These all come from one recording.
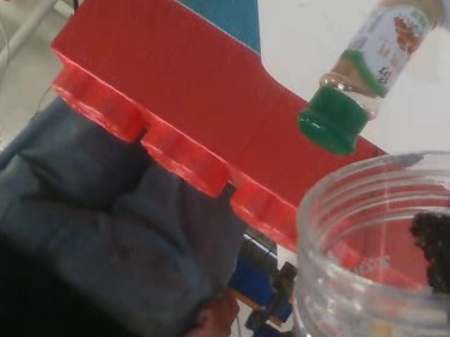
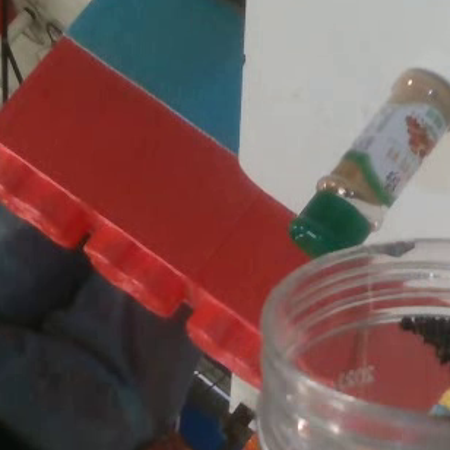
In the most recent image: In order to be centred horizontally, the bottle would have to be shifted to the left.
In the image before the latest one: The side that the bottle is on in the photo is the right.
